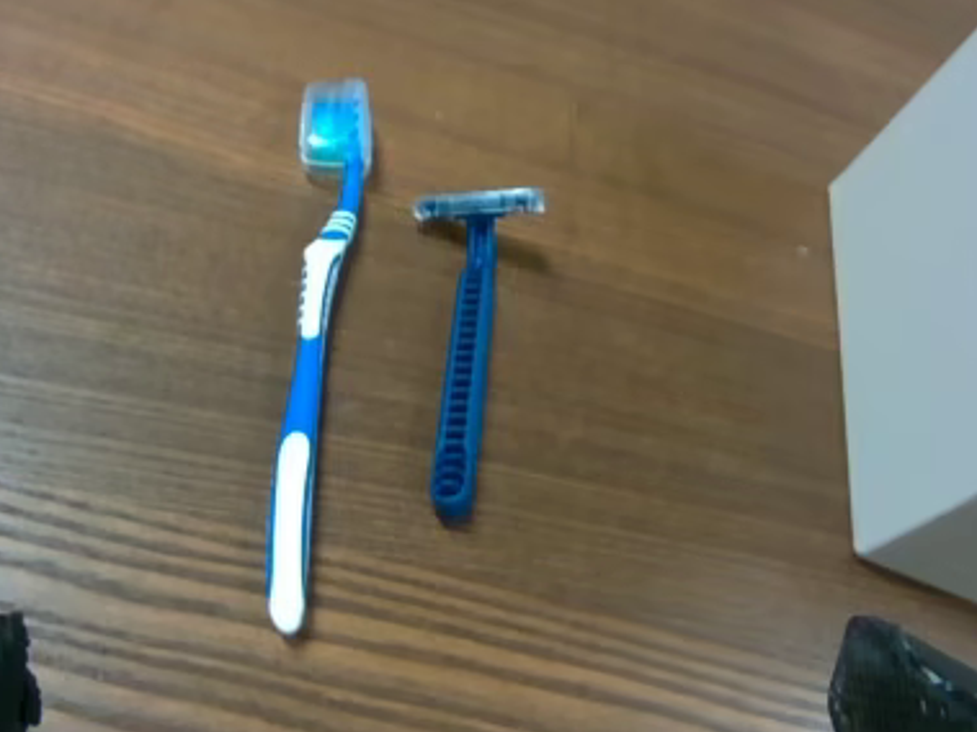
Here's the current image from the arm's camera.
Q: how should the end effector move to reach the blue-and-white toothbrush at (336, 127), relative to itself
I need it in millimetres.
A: left by 34 mm, up by 20 mm, forward by 217 mm
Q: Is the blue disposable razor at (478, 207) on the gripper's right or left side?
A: right
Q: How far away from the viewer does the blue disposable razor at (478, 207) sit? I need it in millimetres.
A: 277 mm
